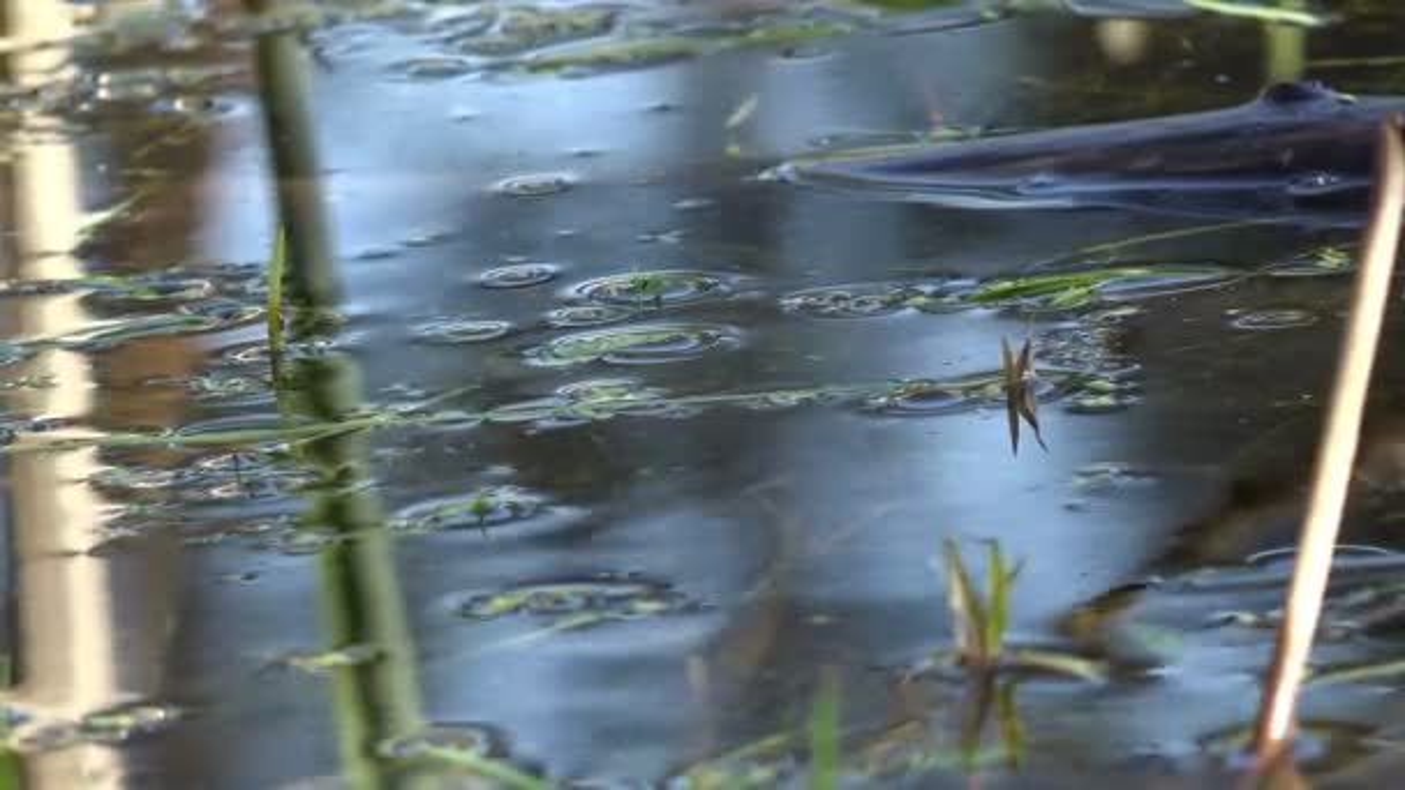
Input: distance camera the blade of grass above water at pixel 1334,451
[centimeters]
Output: around 95.6 cm
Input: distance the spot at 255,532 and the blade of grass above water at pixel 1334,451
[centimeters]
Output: around 37.7 cm
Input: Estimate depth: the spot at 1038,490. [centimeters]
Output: around 115.7 cm
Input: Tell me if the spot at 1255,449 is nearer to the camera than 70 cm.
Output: no
